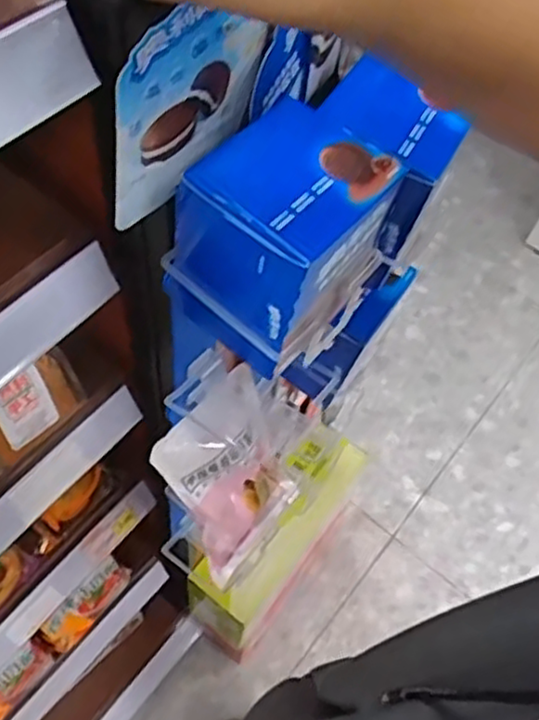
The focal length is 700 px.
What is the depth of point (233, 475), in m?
0.64
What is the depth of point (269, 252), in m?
0.34
